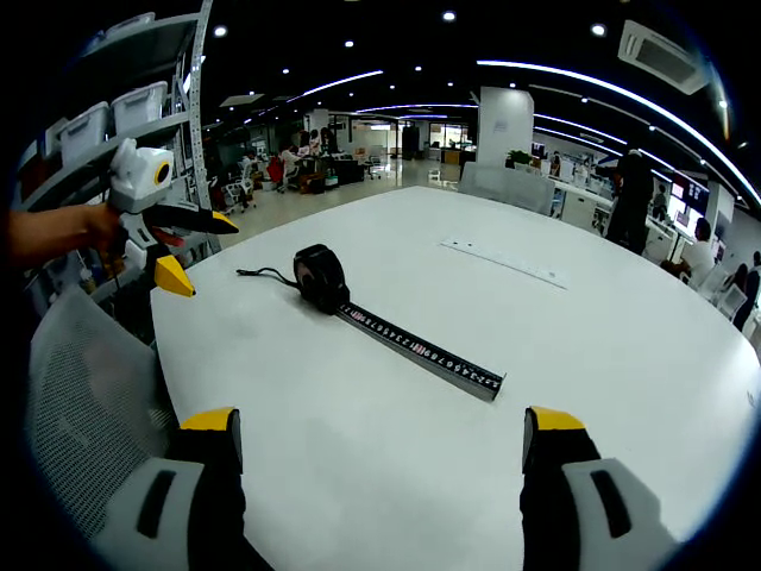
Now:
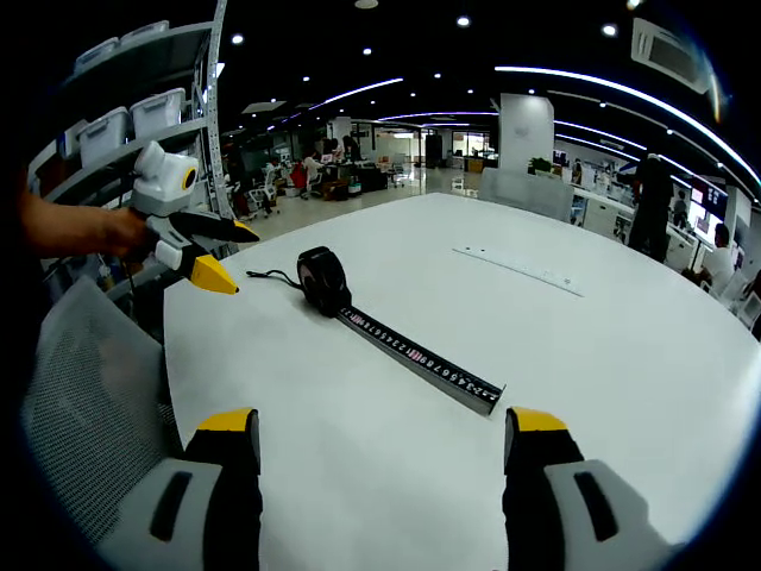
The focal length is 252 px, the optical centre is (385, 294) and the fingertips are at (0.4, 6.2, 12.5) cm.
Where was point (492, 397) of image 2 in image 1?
[494, 384]
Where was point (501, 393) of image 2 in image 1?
[502, 380]
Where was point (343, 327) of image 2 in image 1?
[343, 324]
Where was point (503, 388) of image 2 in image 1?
[504, 376]
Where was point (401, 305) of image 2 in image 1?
[397, 300]
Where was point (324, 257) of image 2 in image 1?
[322, 255]
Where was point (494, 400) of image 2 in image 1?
[496, 387]
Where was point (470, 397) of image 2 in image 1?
[474, 386]
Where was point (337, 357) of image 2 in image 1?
[335, 354]
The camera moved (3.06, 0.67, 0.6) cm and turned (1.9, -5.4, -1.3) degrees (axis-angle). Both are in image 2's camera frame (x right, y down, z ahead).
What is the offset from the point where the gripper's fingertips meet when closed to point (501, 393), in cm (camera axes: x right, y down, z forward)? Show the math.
In image 1: (502, 380)
Lens distortion: large, but it has little effect on this depth
Without the rotation = (502, 380) rotated by (-1.9, 5.4, 1.3) degrees = (532, 397)
Disparity in x = 532 - 501 = 31 px
Pixels from centre = 532 - 385 = 147 px
Depth = (focal length · move right - pixels from centre · move ahead) / disparity = (252 · 3.06 - 147 · 0.6) / 31 = (771.12 - 88.2) / 31 = 682.92 / 31 = 22.0 cm
Right of the camera ≈ 11.6 cm
Down from the camera ≈ 9.9 cm
Offset = (right, down, depth) - fingertips = (11.6, 9.9, 22.0) - (0.4, 6.2, 12.5) = (11.2, 3.7, 9.5) cm
Would closing now pinch that exact spot? no
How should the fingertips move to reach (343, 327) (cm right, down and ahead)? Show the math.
In image 1: (343, 324)
Lens distortion: small
Without the rotation = (343, 324) rotated by (-1.9, 5.4, 1.3) degrees = (366, 331)
Disparity in x = 366 - 343 = 23 px
Pixels from centre = 366 - 385 = -19 px
Depth = (focal length · move right - pixels from centre · move ahead) / disparity = (252 · 3.06 - (-19) · 0.6) / 23 = (771.12 - (-11.4)) / 23 = 782.52 / 23 = 34.0 cm
Right of the camera = (x - centre x) · depth / focal length = (343 - 385) · 34.0 / 252 = -5.7 cm
Down from the camera = (y - centre y) · depth / focal length = (327 - 294) · 34.0 / 252 = 4.5 cm
Offset = (right, down, depth) - fingertips = (-5.7, 4.5, 34.0) - (0.4, 6.2, 12.5) = (-6.1, -1.7, 21.5) cm
Would closing now pinch that exact spot? no
